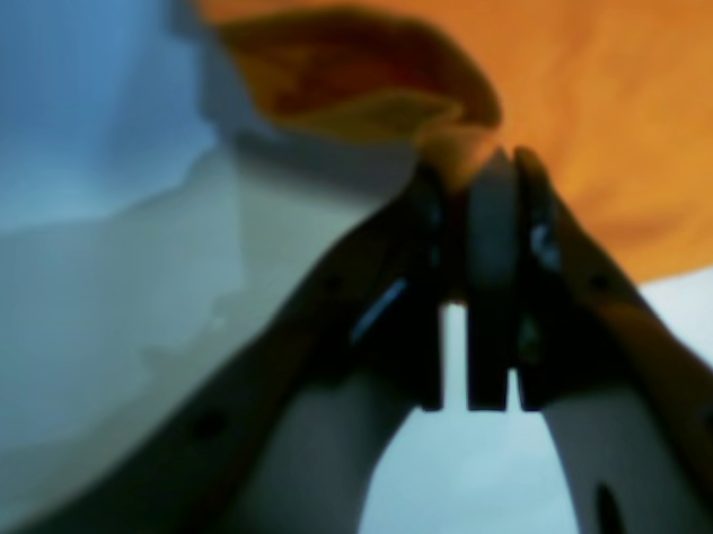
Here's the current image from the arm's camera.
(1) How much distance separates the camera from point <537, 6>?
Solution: Approximately 6.0 inches.
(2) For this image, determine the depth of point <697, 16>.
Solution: Approximately 6.2 inches.
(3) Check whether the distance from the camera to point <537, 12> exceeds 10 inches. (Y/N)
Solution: N.
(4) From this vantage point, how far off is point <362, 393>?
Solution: Approximately 3.4 inches.
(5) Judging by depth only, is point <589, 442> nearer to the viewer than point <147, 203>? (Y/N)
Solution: Y.
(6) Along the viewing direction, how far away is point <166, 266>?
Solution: Approximately 6.4 inches.
